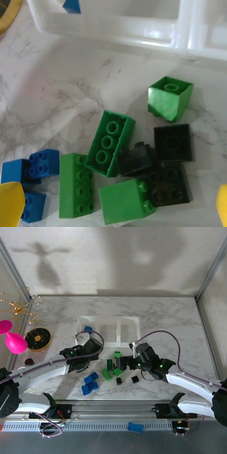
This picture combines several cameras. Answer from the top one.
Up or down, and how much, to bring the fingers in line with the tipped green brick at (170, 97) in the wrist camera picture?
up 1.5 cm
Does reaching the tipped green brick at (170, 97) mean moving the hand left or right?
right
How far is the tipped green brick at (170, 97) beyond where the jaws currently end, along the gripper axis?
around 9.7 cm
